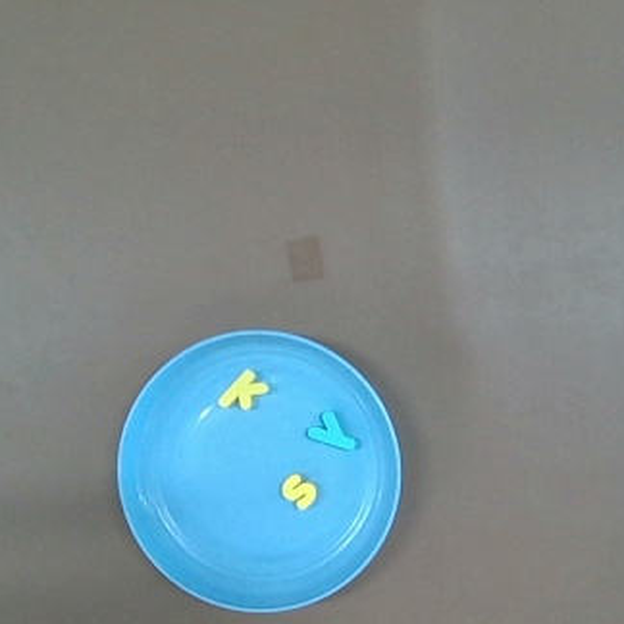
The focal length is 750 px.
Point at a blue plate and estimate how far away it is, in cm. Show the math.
Pixel: (187, 530)
Opposite edges: (118, 471), (401, 471)
Size in pixels = 401 − 118 = 283 px
Actual size ≈ 19.8 cm
Depth = focal length × actual size ÷ size in pixels = 750 × 19.8 ÷ 283 = 52.5 cm
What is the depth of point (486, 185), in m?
0.523
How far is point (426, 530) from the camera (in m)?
0.543
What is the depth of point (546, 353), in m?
0.530
